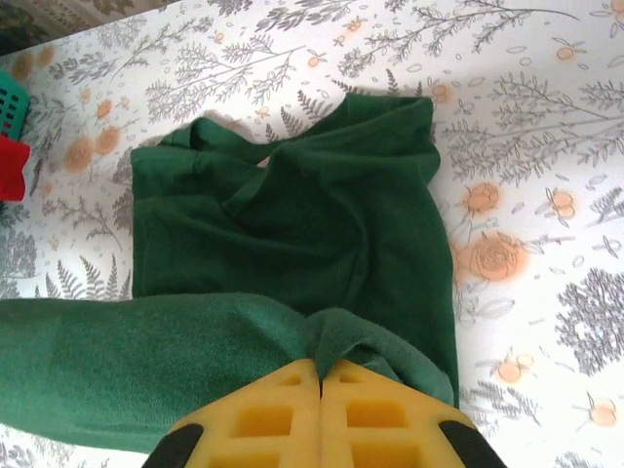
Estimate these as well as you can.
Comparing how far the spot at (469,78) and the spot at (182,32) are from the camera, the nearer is the spot at (469,78).
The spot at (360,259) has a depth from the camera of 9.5 inches.
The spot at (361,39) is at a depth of 11.7 inches.
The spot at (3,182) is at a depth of 14.5 inches.
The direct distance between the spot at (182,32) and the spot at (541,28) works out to 12.3 inches.
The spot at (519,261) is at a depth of 9.1 inches.
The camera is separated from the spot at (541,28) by 9.9 inches.
